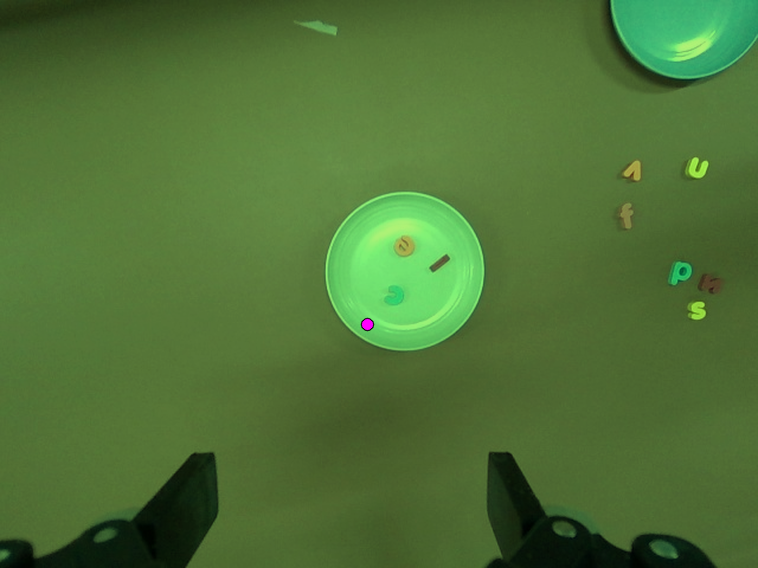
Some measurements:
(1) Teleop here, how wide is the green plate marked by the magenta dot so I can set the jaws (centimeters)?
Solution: 19.9
